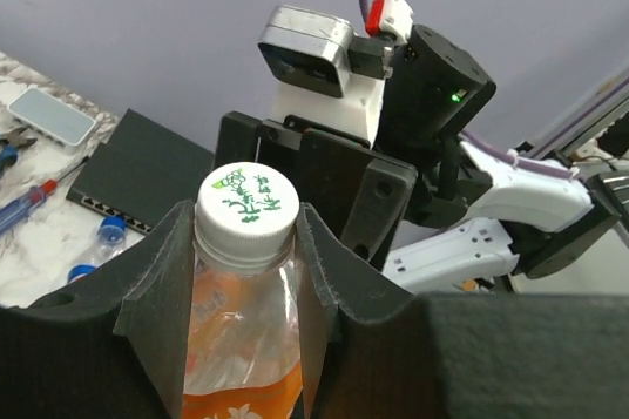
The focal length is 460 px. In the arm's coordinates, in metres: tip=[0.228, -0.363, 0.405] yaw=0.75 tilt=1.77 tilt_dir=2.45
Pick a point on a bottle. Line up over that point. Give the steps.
Bottle: at (243, 376)
Where the gripper would land: (245, 214)
Gap right in the picture ≈ 0.020 m
Gap up in the picture ≈ -0.033 m
Picture right, in the arm's axes = (cos(yaw), sin(yaw)) = (cos(0.75), sin(0.75)) = (0.732, 0.682)
Picture up, in the arm's axes = (-sin(yaw), cos(yaw)) = (-0.682, 0.732)
Move = gap right × picture right + gap up × picture up = 0.020 × (0.732, 0.682) + (-0.033) × (-0.682, 0.732) = (0.037, -0.011) m
Goal = tip + move = (0.228, -0.363) + (0.037, -0.011) = (0.265, -0.374) m
Distance to move = √(0.037² + (-0.011)²) = 0.039 m
Lined up to begin with (within 0.02 m)? 0.039 ≥ 0.02, so no
